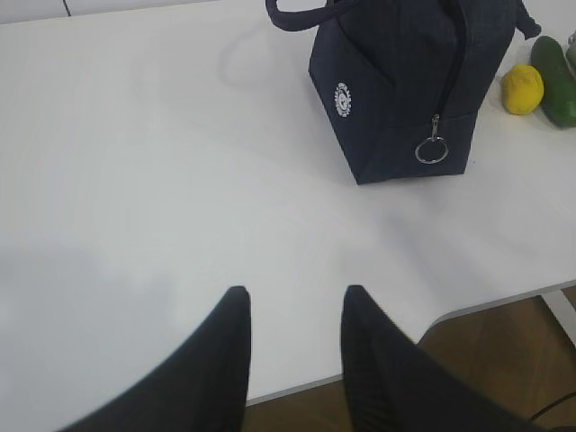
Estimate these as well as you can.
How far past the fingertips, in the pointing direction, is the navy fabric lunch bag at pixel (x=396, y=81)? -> 25.8 centimetres.
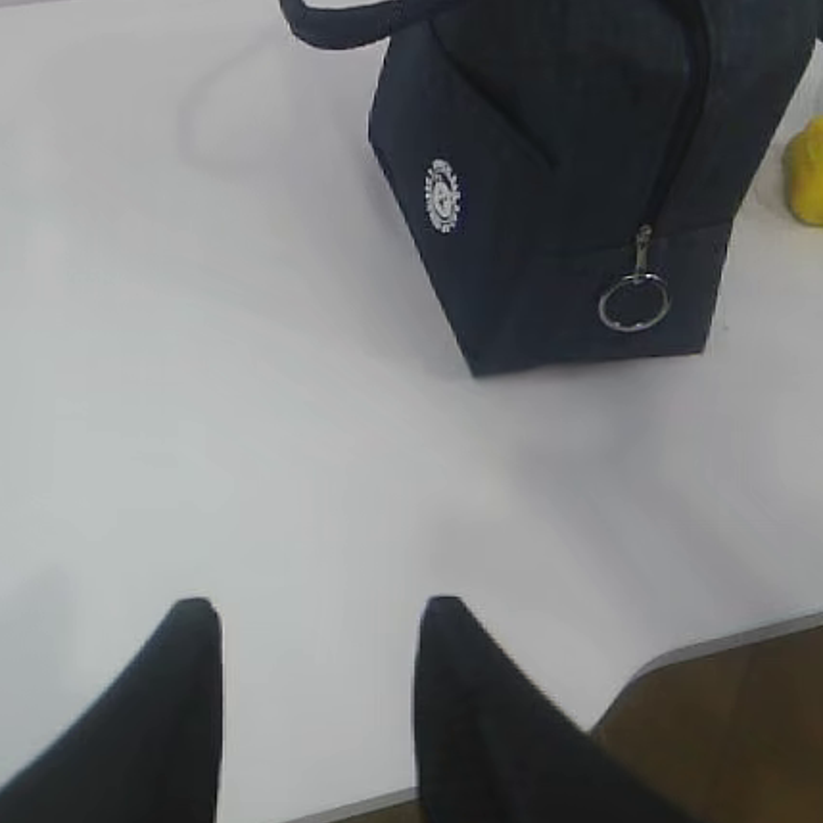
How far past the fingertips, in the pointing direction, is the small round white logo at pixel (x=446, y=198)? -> 31.5 centimetres.
